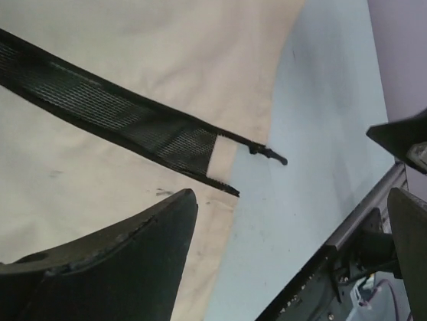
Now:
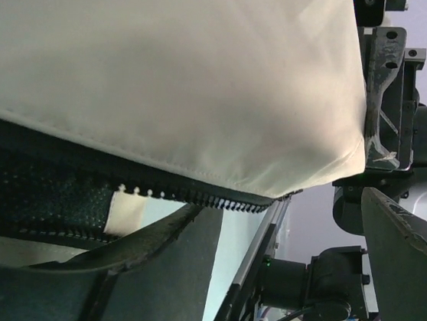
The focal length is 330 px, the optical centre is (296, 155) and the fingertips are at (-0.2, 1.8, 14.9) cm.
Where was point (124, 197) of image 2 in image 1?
[224, 150]
